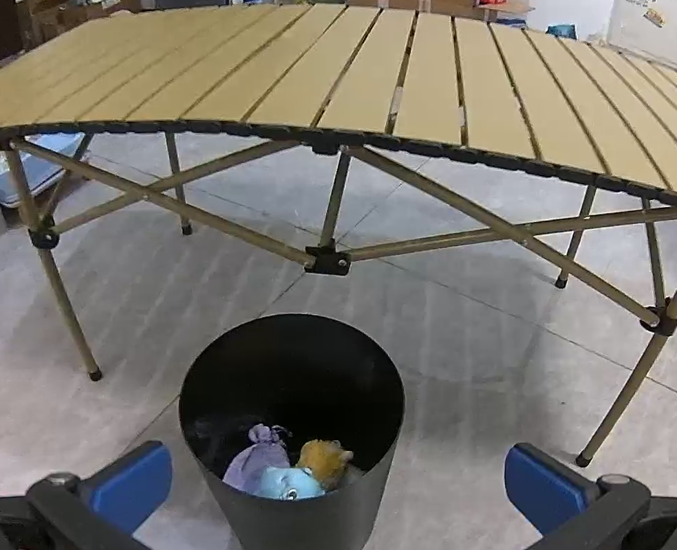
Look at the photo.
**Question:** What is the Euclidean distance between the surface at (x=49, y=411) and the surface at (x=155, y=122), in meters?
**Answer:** Roughly 0.594 meters in a straight line.

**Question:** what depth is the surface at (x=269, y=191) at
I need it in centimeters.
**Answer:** Somewhere near 125.9 centimeters.

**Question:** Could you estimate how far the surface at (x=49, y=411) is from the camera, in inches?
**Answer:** Looks like 29.6 inches.

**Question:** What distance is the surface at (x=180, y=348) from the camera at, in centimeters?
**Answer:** The camera is 86.8 centimeters from the surface at (x=180, y=348).

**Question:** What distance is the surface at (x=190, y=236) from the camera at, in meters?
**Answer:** The depth is 1.116 meters.

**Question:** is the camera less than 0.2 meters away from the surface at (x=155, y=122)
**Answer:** no

